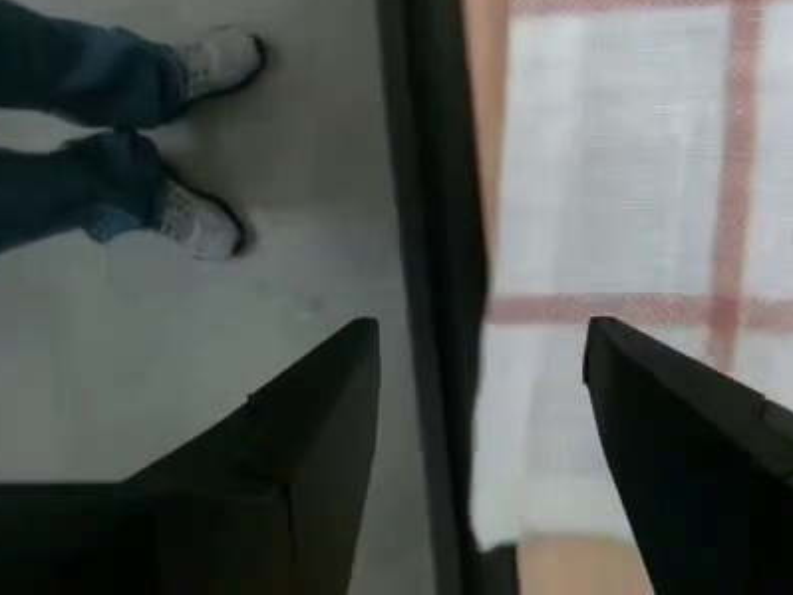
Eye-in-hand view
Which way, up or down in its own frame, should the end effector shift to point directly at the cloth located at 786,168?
Up.
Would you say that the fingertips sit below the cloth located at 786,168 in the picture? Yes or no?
Yes.
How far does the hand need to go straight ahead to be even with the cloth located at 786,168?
About 2.7 cm.
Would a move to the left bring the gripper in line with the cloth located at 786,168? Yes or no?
No.
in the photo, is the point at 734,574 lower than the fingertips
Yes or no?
Yes.
